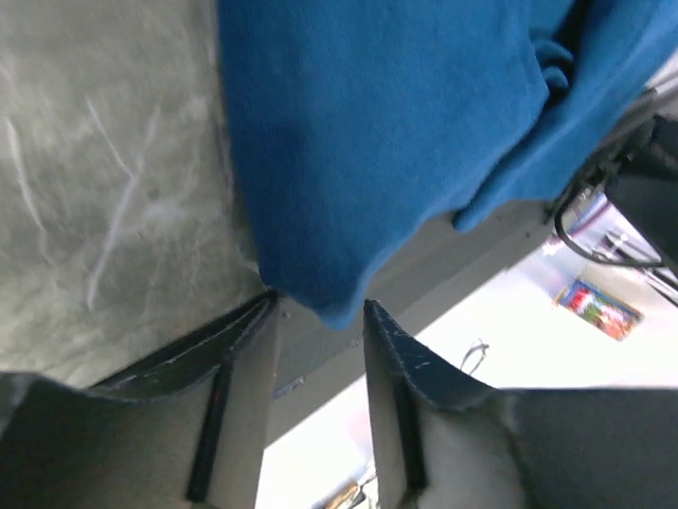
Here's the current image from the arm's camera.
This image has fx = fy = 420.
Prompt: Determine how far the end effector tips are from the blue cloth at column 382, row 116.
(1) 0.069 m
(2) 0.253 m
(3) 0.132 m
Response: (1) 0.069 m

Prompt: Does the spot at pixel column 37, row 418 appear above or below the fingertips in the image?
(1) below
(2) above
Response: (1) below

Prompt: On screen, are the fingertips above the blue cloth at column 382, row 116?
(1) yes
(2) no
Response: (2) no

